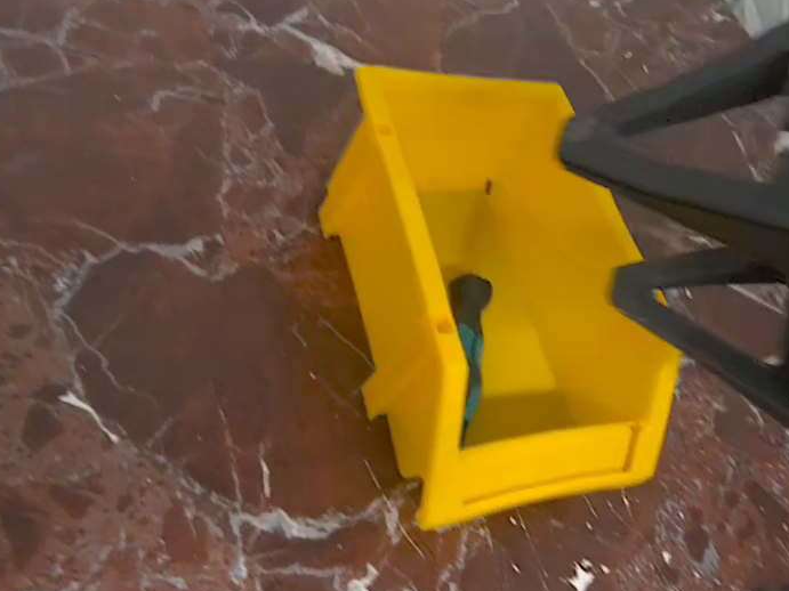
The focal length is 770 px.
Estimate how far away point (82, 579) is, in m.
0.268
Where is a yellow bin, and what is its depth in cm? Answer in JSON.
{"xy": [455, 196], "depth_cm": 43.0}
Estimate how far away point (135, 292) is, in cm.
33.4
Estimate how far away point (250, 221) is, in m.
0.378
